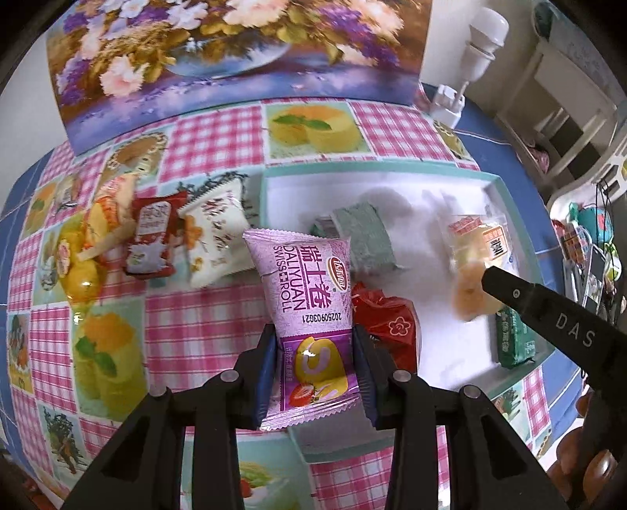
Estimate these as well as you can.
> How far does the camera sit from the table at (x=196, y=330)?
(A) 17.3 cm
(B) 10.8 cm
(A)
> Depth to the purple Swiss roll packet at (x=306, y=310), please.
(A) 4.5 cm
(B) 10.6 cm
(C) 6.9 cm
(B)
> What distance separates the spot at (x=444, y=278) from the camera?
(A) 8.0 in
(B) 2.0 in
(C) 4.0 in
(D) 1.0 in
(A)
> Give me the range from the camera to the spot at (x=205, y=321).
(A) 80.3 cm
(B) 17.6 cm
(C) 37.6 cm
(B)
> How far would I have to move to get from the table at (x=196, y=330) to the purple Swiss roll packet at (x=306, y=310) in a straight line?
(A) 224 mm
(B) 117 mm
(B)
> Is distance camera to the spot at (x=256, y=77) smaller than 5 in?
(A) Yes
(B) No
(B)
